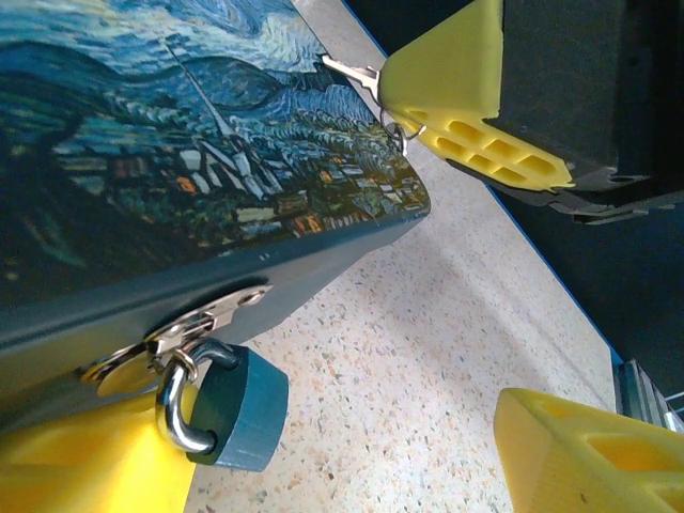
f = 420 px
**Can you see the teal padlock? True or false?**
True.

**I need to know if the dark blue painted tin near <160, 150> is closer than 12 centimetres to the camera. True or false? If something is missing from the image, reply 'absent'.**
True.

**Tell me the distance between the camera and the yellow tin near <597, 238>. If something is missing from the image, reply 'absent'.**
absent

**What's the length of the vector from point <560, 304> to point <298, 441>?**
~41.7 centimetres.

